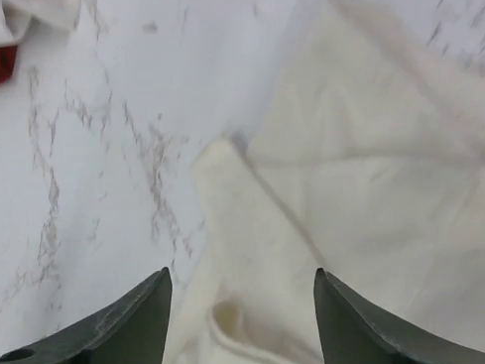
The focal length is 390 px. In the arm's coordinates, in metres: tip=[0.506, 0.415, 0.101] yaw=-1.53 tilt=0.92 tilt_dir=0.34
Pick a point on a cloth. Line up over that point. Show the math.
Cloth: at (397, 171)
Spot straight below the gripper: (296, 261)
Offset right in the picture ≈ 0.057 m
Offset up in the picture ≈ 0.051 m
Picture right, in the arm's axes = (cos(yaw), sin(yaw)) = (cos(-1.53), sin(-1.53)) = (0.041, -0.999)
Picture up, in the arm's axes = (-sin(yaw), cos(yaw)) = (0.999, 0.041)
Move = offset right × picture right + offset up × picture up = 0.057 × (0.041, -0.999) + 0.051 × (0.999, 0.041) = (0.053, -0.055) m
Goal = tip + move = (0.506, 0.415) + (0.053, -0.055) = (0.559, 0.360) m
Distance to move = √(0.053² + (-0.055)²) = 0.076 m
Lined up to begin with (within 0.02 m)? 0.076 ≥ 0.02, so no
